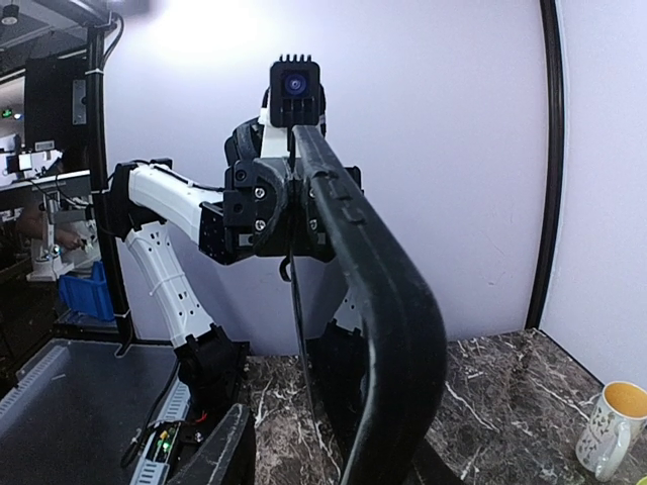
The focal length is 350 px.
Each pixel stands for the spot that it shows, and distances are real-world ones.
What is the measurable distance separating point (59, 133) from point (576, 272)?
49.47 inches

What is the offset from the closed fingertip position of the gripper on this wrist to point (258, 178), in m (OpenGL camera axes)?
(-0.036, 0.094, -0.127)

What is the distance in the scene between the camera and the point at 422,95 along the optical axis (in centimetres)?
64.1

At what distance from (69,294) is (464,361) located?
103.6 centimetres

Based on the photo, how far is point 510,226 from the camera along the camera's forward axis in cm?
72.4

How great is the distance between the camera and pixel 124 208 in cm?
46.9

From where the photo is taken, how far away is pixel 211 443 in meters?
0.070

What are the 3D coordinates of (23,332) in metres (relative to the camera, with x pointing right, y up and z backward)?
(-2.250, -0.694, -1.970)

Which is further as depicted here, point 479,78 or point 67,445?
point 479,78

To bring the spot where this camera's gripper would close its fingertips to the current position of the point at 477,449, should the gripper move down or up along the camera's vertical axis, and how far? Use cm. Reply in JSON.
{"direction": "down", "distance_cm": 25.7}

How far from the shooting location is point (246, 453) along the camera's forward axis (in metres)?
0.086

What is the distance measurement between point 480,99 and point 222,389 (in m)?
0.764

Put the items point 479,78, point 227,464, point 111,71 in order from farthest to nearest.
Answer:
point 479,78
point 111,71
point 227,464

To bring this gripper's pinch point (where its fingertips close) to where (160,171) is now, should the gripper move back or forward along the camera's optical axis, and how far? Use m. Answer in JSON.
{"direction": "forward", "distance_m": 0.350}

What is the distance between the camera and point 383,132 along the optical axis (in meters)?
0.657

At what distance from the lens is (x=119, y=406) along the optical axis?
1.670ft

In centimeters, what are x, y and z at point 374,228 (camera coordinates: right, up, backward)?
(1.1, 0.3, -6.3)

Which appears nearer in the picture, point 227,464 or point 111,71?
point 227,464

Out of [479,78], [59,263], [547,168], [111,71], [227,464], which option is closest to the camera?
[227,464]

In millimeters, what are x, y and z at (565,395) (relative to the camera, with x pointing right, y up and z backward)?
(470, -284, -485)

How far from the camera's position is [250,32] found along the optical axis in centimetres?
58.5

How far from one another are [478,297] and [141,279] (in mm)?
783

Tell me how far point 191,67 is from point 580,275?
3.086ft

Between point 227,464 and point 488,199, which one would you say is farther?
point 488,199

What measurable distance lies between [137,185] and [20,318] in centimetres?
292.5

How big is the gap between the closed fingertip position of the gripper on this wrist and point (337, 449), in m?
0.439

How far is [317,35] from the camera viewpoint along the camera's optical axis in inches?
23.51
